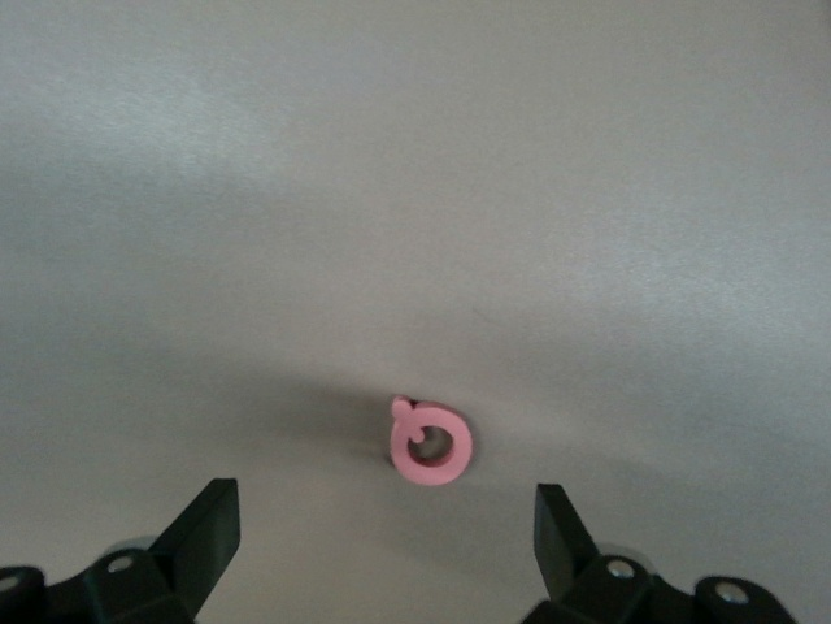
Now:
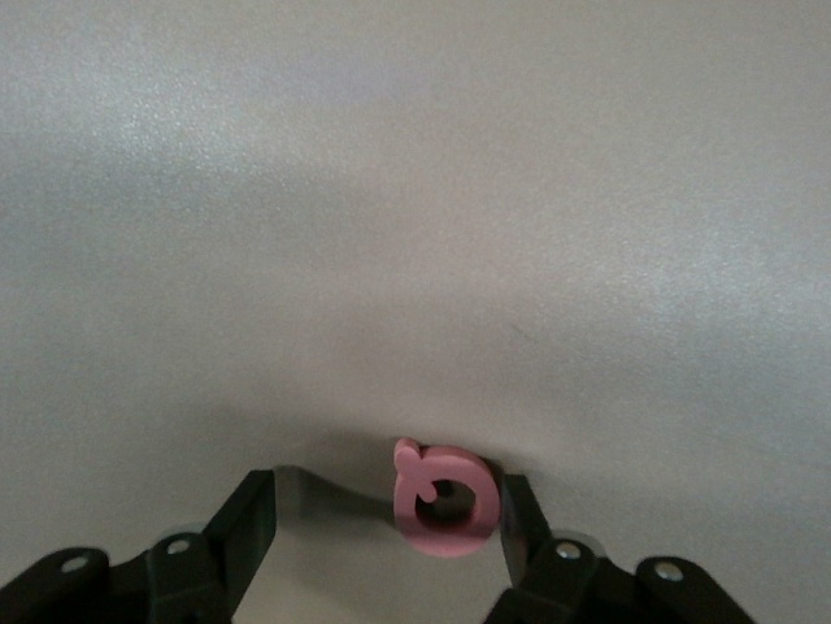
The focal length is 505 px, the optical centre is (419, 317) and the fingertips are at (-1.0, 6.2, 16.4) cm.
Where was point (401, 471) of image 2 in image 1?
[397, 419]
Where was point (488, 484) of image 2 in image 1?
[464, 430]
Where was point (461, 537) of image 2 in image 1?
[444, 470]
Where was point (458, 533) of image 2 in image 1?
[442, 467]
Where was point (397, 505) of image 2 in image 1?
[392, 445]
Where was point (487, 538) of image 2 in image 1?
[465, 472]
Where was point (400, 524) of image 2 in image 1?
[394, 457]
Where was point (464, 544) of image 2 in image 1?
[446, 475]
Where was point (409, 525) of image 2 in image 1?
[400, 460]
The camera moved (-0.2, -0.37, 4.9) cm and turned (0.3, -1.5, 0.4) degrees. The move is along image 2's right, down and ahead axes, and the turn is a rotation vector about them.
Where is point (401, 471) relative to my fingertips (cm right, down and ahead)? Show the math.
In image 1: (397, 419)
Lens distortion: small
With the camera's turn undone = (397, 419) rotated by (-0.3, 1.5, -0.4) degrees = (411, 422)
Parallax in y = 422 - 471 = -49 px
Pixels from centre = 422 - 317 = 105 px
Depth = (focal length * move down - pixels from centre * move ahead) / parallax = (505 * (-0.37) - 105 * 4.9) / (-49) = (-186.85 - 514.5) / (-49) = -701.35 / (-49) = 14.3 cm
Right of the camera = (x - centre x) * depth / focal length = (401 - 419) * 14.3 / 505 = -0.5 cm
Down from the camera = (y - centre y) * depth / focal length = (471 - 317) * 14.3 / 505 = 4.4 cm
Offset = (right, down, depth) - fingertips = (-0.5, 4.4, 14.3) - (-1.0, 6.2, 16.4) = (0.5, -1.8, -2.1) cm
Between the fingers? no
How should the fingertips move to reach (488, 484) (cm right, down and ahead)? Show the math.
In image 1: (464, 430)
Lens distortion: small
With the camera's turn undone = (464, 430) rotated by (-0.3, 1.5, -0.4) degrees = (478, 433)
Parallax in y = 433 - 484 = -51 px
Pixels from centre = 433 - 317 = 116 px
Depth = (focal length * move down - pixels from centre * move ahead) / parallax = (505 * (-0.37) - 116 * 4.9) / (-51) = (-186.85 - 568.4) / (-51) = -755.25 / (-51) = 14.8 cm
Right of the camera = (x - centre x) * depth / focal length = (488 - 419) * 14.8 / 505 = 2.0 cm
Down from the camera = (y - centre y) * depth / focal length = (484 - 317) * 14.8 / 505 = 4.9 cm
Offset = (right, down, depth) - fingertips = (2.0, 4.9, 14.8) - (-1.0, 6.2, 16.4) = (3.0, -1.3, -1.6) cm
Between the fingers? maybe
